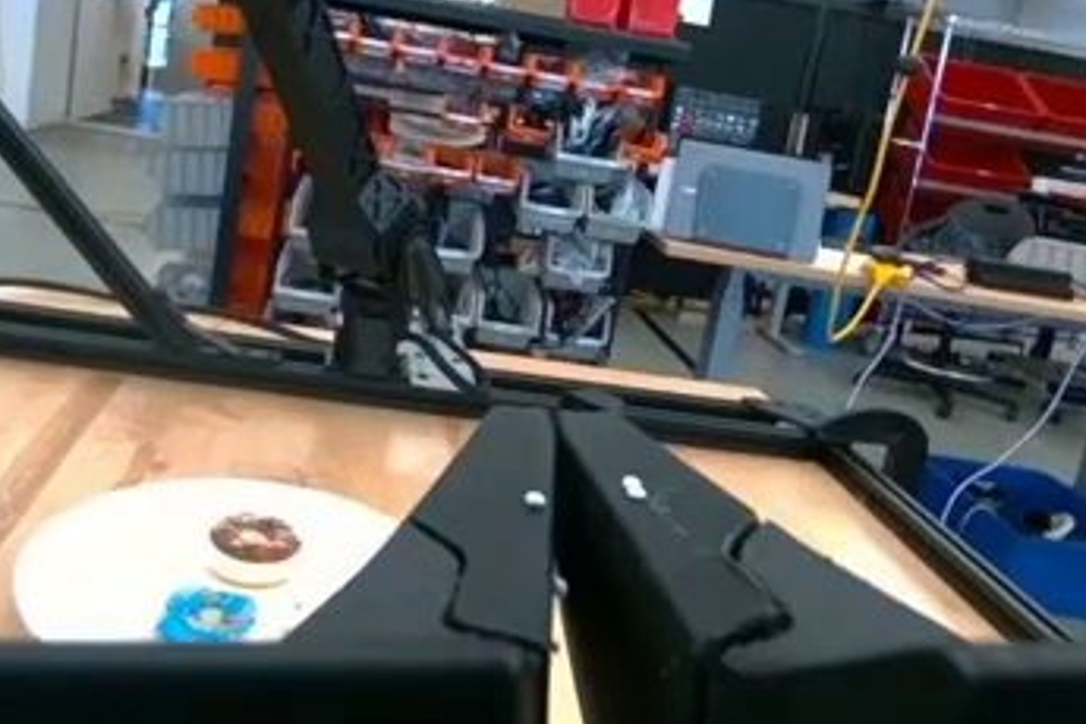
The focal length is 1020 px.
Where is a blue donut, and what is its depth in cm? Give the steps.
Pixel: (209, 615)
Opposite edges: (165, 613), (253, 613)
Span in the image = 253 − 165 = 88 px
Actual span ≈ 3.6 cm
Depth = focal length × actual span ÷ span in the image = 1020 × 3.6 ÷ 88 = 41.7 cm
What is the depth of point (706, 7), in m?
3.932
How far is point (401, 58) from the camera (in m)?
2.358
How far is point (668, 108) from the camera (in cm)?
253.4
